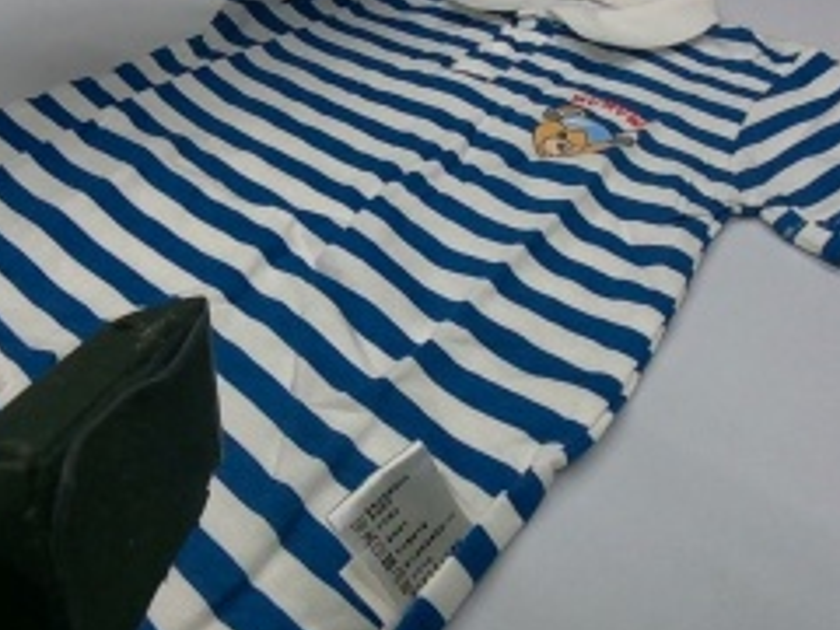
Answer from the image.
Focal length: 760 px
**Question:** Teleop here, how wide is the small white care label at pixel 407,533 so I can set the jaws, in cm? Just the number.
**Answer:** 2.6

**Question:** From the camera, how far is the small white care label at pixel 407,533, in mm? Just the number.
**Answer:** 154

